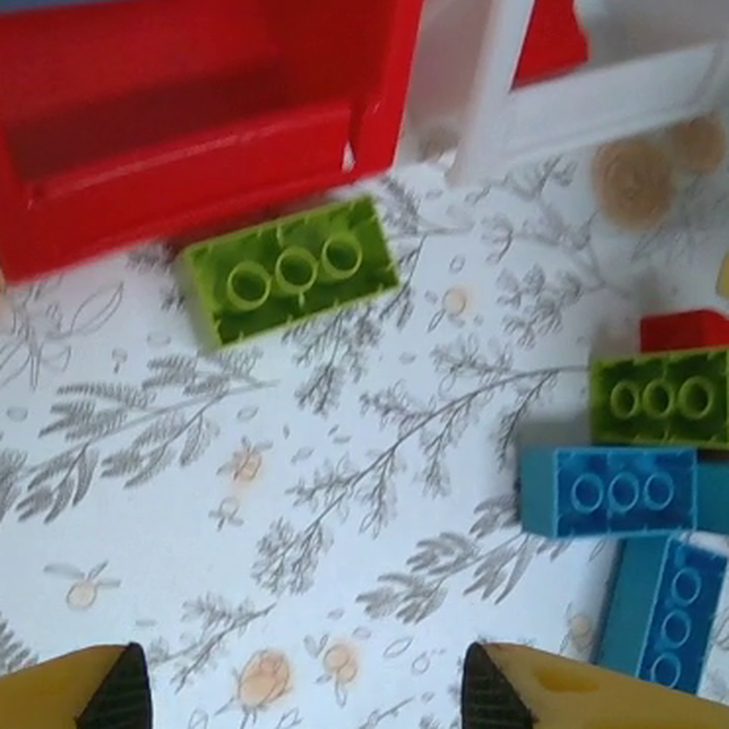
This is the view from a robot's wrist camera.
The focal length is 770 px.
Taking the blue lego @ (580, 492) as the fixed target, in which direction, right or left, must the small olive-green four-stud plastic brick @ (260, 280) travel within the frame?
Right.
Image-space vertical direction of the blue lego @ (580, 492) relative to the small olive-green four-stud plastic brick @ (260, 280): up or down?
Down.
Would a 300 mm advance along the gripper axis leave the fingertips short of the level of the small olive-green four-stud plastic brick @ (260, 280)? True or false?
False.
In the direction the gripper is pointing, would moving 300 mm leave the fingertips short of the blue lego @ (580, 492)? True or false?
False.
